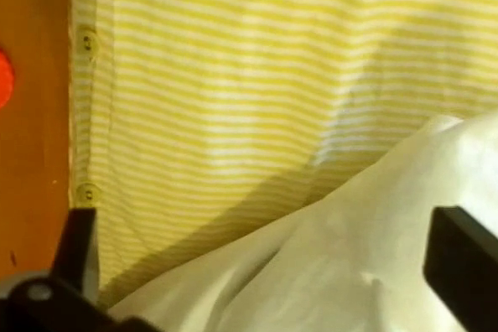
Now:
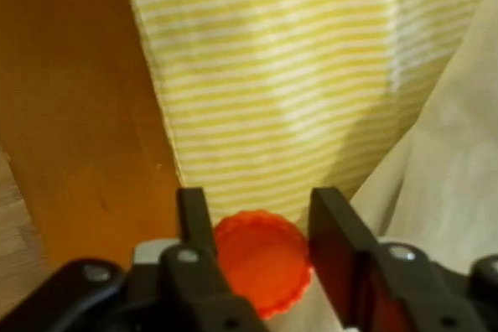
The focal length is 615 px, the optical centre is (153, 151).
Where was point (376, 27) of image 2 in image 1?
[320, 109]
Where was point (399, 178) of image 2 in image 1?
[277, 246]
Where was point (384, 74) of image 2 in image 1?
[312, 149]
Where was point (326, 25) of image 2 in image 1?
[278, 89]
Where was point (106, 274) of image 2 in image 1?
on the gripper
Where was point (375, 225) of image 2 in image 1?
[240, 274]
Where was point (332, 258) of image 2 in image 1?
on the gripper
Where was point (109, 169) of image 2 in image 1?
[11, 171]
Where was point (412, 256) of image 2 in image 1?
on the gripper
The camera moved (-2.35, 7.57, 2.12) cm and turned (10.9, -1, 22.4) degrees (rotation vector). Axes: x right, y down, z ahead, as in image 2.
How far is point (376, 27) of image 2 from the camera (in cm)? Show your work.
Same point in image 1: (320, 109)
Lens distortion: small
With the camera's turn undone = (320, 109) rotated by (-10.9, 1, -22.4) degrees = (324, 161)
Parallax in y = 161 − 27 = 134 px
Pixels from centre = 161 − 151 = 10 px
Depth = (focal length × move down − pixels from centre × move ahead) / parallax = (615 × 7.57 − 10 × 2.12) / 134 = (4655.55 − 21.2) / 134 = 4634.35 / 134 = 34.6 cm
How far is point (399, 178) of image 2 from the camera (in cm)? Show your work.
Same point in image 1: (277, 246)
Lens distortion: small
With the camera's turn undone = (277, 246) rotated by (-10.9, 1, -22.4) degrees = (345, 308)
Parallax in y = 308 − 178 = 130 px
Pixels from centre = 308 − 151 = 157 px
Depth = (focal length × move down − pixels from centre × move ahead) / parallax = (615 × 7.57 − 157 × 2.12) / 130 = (4655.55 − 332.84) / 130 = 4322.71 / 130 = 33.3 cm
